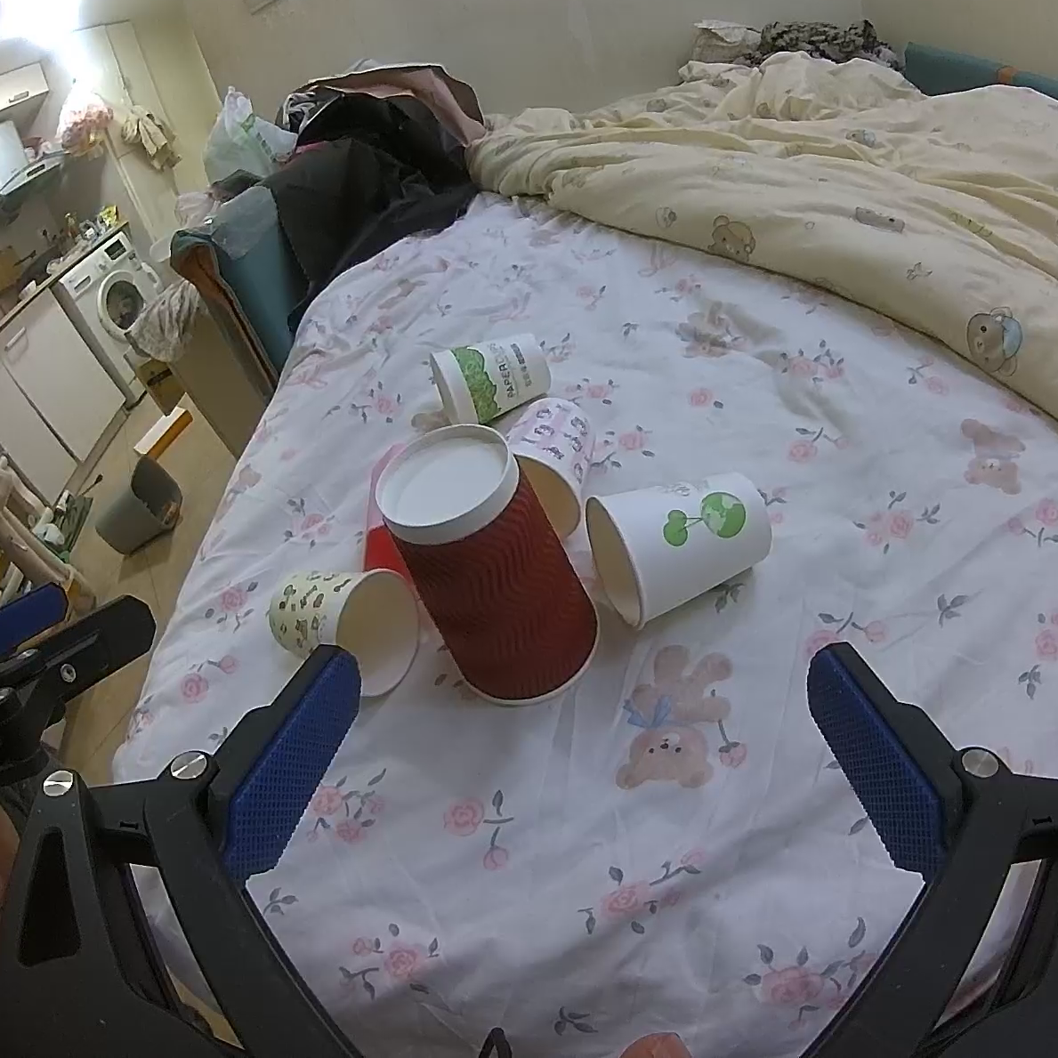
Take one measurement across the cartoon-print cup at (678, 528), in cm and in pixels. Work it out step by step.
Actual size: about 5.6 cm
Endpoints: (669, 485), (694, 596)
Apparent size = sqrt((694 - 669)^2 + (596 - 485)^2) = 114 px
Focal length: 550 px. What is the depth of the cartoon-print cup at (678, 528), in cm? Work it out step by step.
Depth = focal length * actual size / apparent size = 550 * 5.6 / 114 = 27.0 cm
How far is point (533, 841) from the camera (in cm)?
21.3
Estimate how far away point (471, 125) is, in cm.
106.5
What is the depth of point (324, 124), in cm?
92.3
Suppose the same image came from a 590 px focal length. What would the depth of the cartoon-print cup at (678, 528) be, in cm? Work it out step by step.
Depth = focal length * actual size / apparent size = 590 * 5.6 / 114 = 29.0 cm
